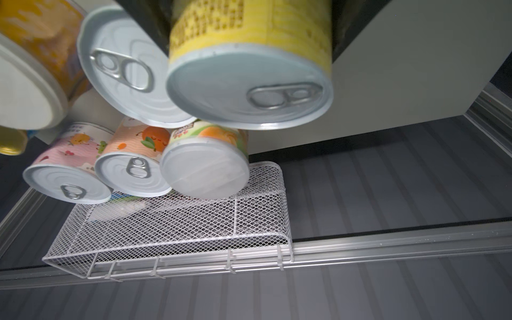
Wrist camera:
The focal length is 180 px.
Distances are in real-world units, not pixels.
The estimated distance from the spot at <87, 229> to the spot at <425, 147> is 63.6 centimetres.
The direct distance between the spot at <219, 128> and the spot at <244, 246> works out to 23.7 centimetres.
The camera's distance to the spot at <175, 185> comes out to 16.1 centimetres.
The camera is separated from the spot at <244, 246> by 31.6 centimetres.
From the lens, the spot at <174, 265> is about 32.7 centimetres away.
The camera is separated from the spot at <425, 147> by 36.9 centimetres.
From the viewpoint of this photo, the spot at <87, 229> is 28.5 centimetres away.
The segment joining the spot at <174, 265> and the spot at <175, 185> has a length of 24.1 centimetres.
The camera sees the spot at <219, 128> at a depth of 14.6 centimetres.
